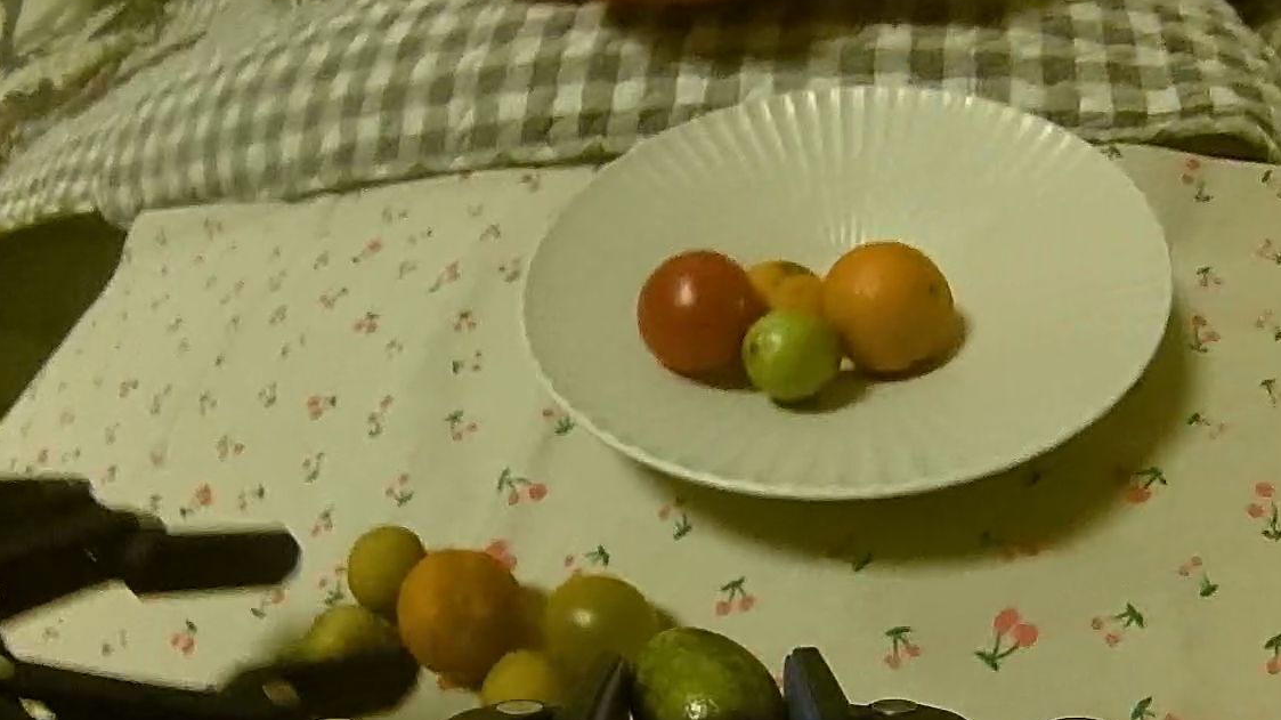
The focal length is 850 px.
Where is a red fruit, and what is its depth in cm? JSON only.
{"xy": [697, 312], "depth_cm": 25.0}
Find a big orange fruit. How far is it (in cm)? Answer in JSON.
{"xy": [885, 306], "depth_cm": 25.0}
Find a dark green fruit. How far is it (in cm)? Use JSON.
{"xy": [706, 710], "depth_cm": 12.3}
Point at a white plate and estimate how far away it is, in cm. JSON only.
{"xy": [1108, 212], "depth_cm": 26.0}
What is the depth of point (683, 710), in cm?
12.4
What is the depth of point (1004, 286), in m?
0.28
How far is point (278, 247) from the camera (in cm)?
42.3
